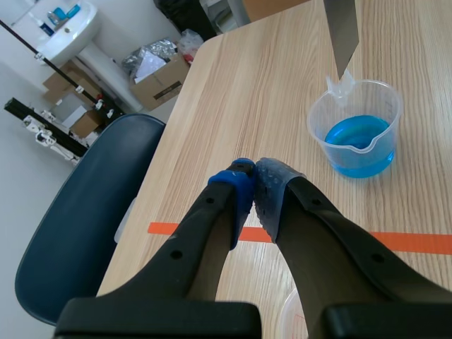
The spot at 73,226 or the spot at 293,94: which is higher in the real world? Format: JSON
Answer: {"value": "spot at 73,226"}
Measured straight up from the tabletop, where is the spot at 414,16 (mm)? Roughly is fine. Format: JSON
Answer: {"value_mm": 0}
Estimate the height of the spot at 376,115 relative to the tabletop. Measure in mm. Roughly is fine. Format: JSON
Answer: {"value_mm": 40}
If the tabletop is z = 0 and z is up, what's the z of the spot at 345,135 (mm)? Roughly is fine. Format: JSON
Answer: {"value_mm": 29}
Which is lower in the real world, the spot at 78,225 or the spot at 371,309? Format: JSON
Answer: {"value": "spot at 78,225"}
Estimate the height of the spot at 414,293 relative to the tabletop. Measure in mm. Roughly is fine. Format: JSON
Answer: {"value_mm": 258}
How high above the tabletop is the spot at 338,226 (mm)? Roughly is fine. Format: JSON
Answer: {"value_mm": 250}
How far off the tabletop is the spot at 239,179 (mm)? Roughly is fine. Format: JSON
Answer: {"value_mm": 248}
